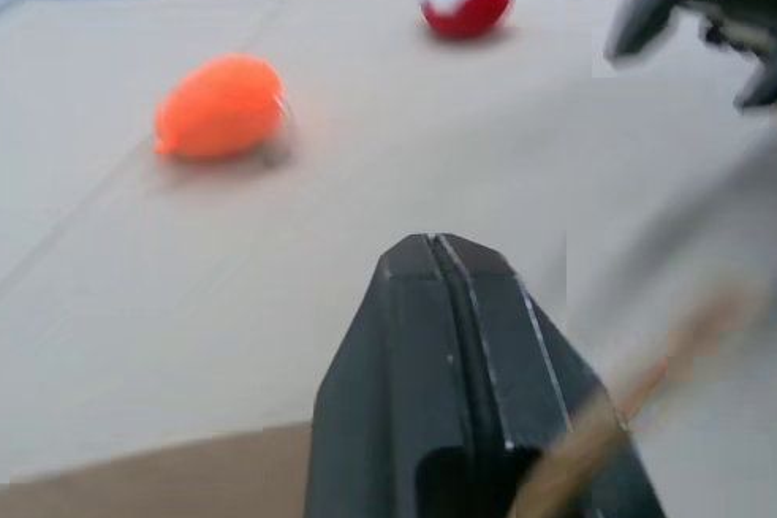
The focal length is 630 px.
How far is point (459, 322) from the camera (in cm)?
6.8
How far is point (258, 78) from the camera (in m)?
0.41
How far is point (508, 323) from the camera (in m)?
0.07
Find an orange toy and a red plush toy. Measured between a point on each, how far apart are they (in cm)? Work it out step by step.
Orange toy: pixel (225, 110), depth ≈ 39.0 cm
Red plush toy: pixel (467, 7), depth ≈ 50.5 cm
Offset across the image ≈ 19.9 cm
Depth offset = 50.5 − 39.0 = 11.5 cm
Total distance = √(offset across the image² + depth offset²) = √(19.9² + 11.5²) = 23.0 cm
